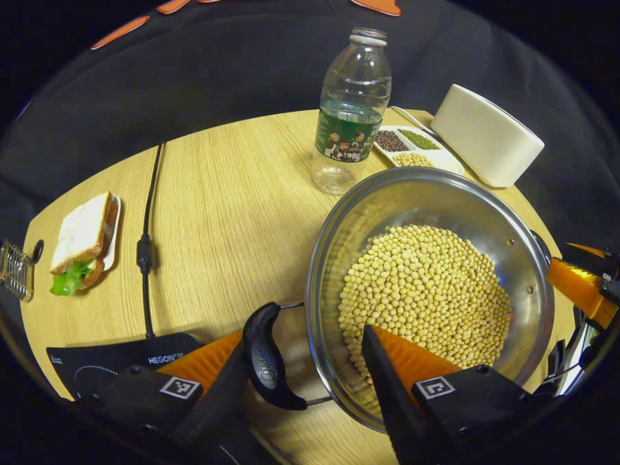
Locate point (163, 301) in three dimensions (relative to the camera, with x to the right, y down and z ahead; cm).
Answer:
(-14.8, 7.8, 17.2)

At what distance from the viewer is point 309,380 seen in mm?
148

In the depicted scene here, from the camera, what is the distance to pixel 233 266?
205 mm

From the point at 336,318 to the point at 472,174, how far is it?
1.289 ft

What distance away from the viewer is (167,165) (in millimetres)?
281

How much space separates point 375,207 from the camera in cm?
19.4

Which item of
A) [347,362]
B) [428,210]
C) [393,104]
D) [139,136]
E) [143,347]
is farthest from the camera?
[393,104]

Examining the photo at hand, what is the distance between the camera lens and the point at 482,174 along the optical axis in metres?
0.297

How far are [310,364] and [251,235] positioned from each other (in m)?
0.158

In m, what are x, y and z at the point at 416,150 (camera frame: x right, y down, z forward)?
(0.177, -0.155, 0.308)

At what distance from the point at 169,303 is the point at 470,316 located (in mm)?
318

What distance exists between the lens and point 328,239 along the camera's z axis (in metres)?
0.149

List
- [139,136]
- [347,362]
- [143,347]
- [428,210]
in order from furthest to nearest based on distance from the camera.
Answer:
[139,136] > [428,210] > [347,362] > [143,347]

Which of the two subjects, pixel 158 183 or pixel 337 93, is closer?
pixel 337 93

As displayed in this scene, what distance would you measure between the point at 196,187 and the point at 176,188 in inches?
1.29

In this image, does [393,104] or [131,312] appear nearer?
[131,312]

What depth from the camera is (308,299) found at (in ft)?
0.414

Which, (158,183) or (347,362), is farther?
(158,183)

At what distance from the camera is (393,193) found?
7.55 inches

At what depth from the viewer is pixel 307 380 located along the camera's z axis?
14.8 cm

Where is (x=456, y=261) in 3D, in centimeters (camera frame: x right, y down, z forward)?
(16.8, 3.6, 20.5)

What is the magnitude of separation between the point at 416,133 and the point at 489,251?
28.4 cm

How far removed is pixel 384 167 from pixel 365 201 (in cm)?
16.0
